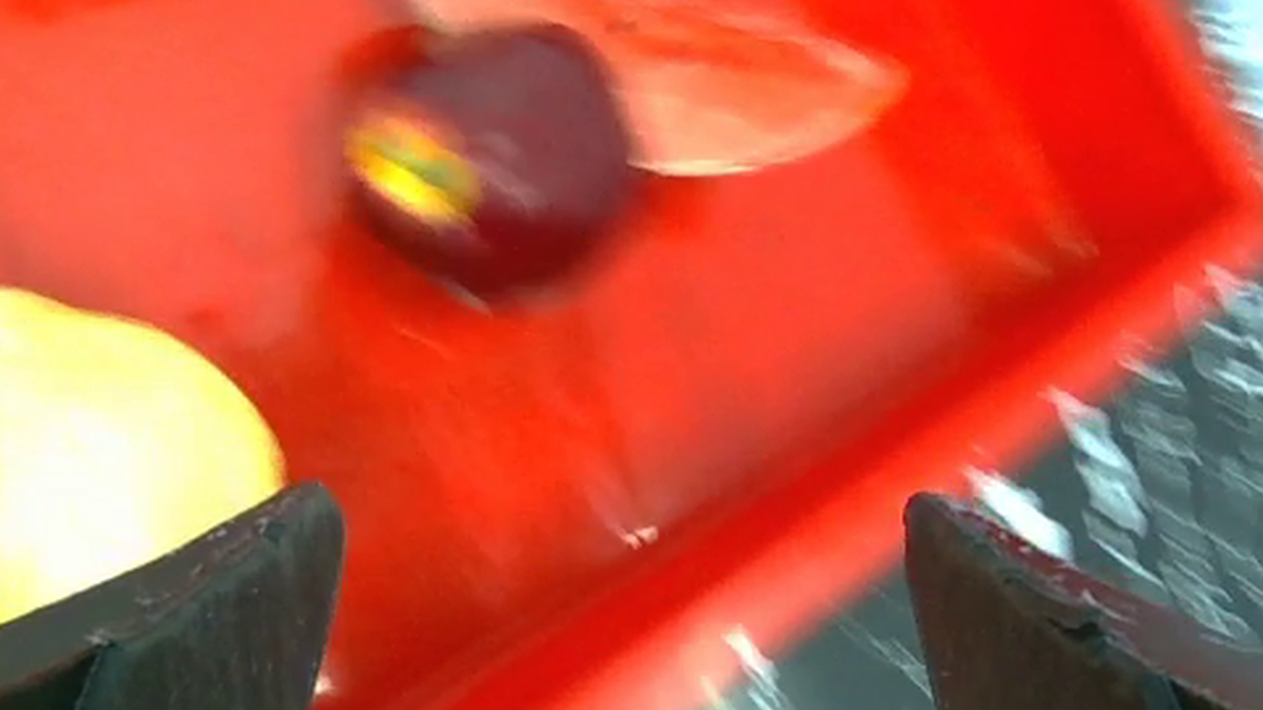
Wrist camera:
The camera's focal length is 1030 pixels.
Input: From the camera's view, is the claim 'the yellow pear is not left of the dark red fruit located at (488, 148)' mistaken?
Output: yes
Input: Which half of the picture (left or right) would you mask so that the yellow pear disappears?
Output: left
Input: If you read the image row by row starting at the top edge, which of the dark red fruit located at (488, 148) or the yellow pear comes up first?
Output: the dark red fruit
